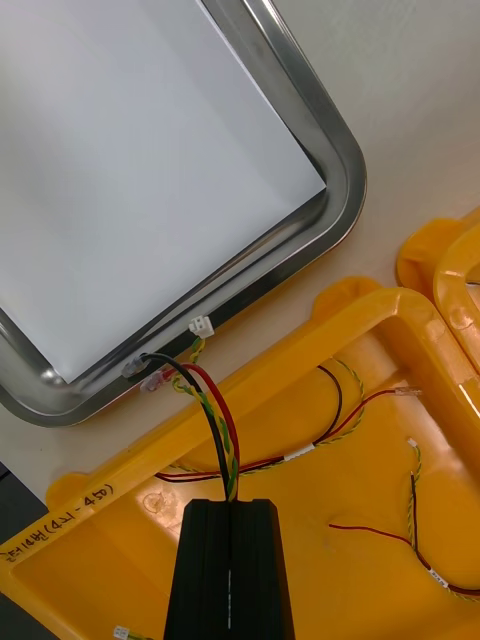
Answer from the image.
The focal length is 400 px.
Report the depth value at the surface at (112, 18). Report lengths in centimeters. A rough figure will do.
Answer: 21
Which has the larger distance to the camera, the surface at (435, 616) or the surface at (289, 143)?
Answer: surface at (435, 616)
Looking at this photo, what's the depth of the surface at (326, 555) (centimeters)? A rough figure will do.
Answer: 31
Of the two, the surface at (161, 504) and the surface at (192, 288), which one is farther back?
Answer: surface at (161, 504)
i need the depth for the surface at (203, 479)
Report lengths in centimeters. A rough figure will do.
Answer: 29
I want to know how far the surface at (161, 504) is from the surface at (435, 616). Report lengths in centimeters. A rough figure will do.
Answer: 25
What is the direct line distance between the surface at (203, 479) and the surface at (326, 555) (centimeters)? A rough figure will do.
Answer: 12
